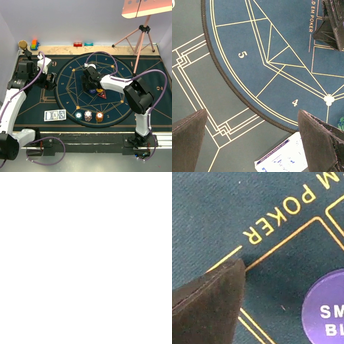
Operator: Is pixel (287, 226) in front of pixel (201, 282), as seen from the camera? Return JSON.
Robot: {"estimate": false}
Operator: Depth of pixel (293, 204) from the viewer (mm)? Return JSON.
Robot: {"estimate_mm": 142}
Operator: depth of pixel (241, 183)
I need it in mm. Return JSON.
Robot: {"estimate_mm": 145}
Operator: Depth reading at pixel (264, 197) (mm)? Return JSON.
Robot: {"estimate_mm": 145}
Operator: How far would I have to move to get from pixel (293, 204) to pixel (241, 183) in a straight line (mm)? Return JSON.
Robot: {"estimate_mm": 24}
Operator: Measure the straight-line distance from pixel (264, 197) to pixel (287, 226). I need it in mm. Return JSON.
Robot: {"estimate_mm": 16}
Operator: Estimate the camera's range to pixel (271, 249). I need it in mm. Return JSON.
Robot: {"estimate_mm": 153}
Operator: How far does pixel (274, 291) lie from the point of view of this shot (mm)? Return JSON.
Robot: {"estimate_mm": 160}
